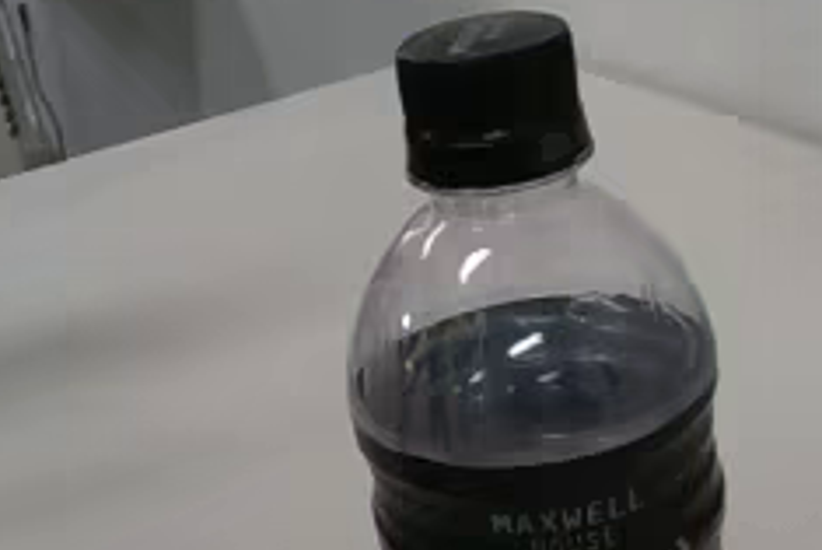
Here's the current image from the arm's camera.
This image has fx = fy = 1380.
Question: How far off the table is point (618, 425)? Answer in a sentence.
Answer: It's 12.1 cm up.

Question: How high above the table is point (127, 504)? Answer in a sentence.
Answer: It's 0.0 cm up.

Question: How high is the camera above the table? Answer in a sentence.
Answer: It's 23.6 cm up.

